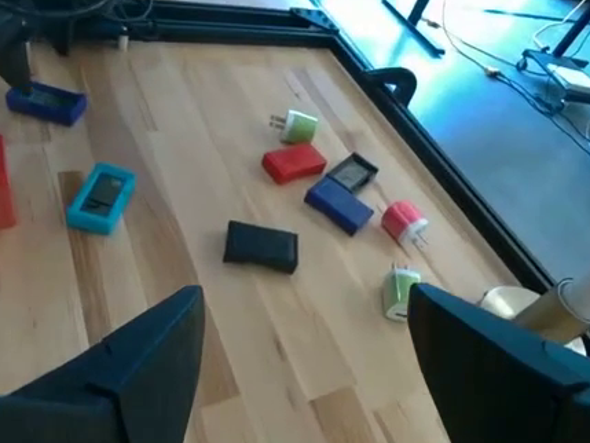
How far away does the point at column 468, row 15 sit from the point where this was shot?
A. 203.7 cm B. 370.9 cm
B
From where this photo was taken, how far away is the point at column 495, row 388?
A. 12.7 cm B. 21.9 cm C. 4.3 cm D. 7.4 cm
D
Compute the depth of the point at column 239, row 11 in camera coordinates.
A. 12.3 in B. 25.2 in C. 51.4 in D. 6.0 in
B
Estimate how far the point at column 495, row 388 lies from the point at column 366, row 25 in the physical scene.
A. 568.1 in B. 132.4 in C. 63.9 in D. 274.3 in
B
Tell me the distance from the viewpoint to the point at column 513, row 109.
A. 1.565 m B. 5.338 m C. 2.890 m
C
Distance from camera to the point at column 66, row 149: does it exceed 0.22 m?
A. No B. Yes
B
